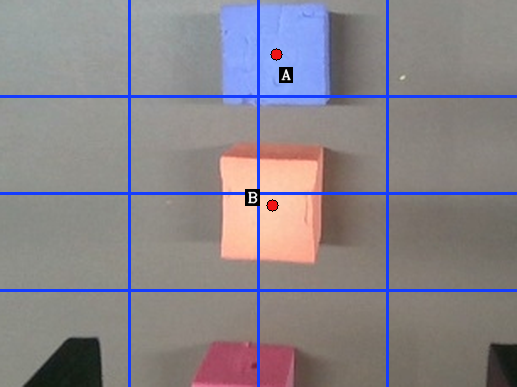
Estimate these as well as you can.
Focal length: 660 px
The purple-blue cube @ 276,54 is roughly 63 mm across.
